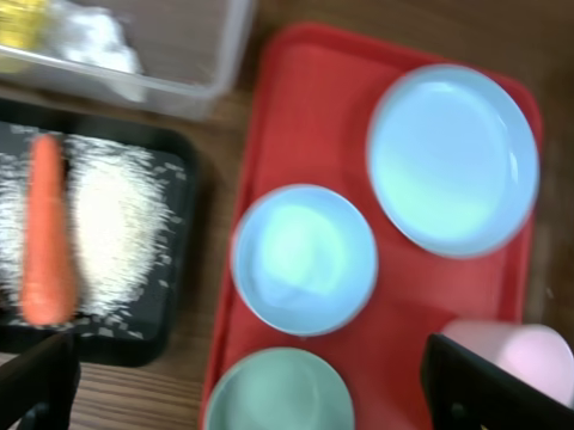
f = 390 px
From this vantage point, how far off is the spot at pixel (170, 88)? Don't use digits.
Two hundred forty-nine millimetres.

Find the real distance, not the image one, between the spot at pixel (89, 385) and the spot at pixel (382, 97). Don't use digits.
Three hundred seventy-seven millimetres.

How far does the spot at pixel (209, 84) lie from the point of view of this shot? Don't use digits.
Three hundred fifty millimetres.

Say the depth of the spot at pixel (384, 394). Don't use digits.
Three hundred seventy-five millimetres.

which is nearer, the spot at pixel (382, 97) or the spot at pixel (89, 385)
The spot at pixel (89, 385).

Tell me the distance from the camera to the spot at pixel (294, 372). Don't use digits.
Three hundred forty-six millimetres.

